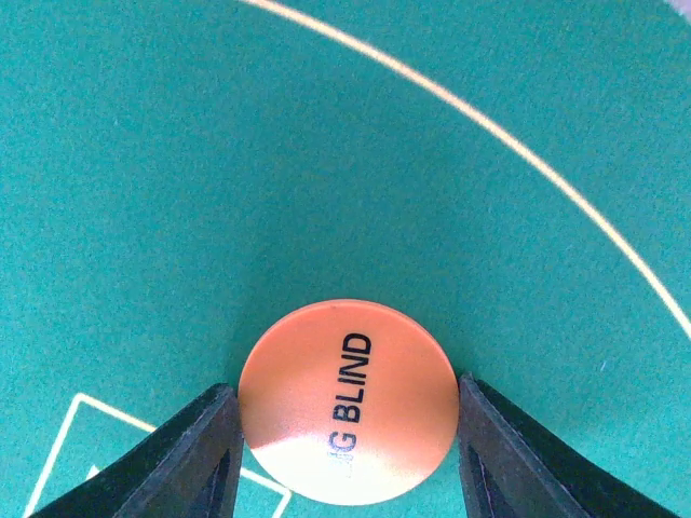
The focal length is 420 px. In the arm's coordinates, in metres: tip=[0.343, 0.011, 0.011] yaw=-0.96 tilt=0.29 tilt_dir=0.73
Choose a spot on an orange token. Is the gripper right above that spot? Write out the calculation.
Orange token: at (349, 391)
Spot straight below the gripper: (349, 405)
Error right in the image ≈ 0.000 m
Error up in the image ≈ 0.006 m
Image right, in the arm's axes = (cos(yaw), sin(yaw)) = (cos(-0.96), sin(-0.96)) = (0.574, -0.819)
Image up, in the arm's axes = (-sin(yaw), cos(yaw)) = (0.819, 0.574)
Move = error right · image right + error up · image up = 0.000 · (0.574, -0.819) + 0.006 · (0.819, 0.574) = (0.005, 0.003) m
Goal = tip + move = (0.343, 0.011) + (0.005, 0.003) = (0.348, 0.014) m
Distance to move = √(0.005² + 0.003²) = 0.006 m
Lined up (within 0.02 m)? 0.006 < 0.02, so yes
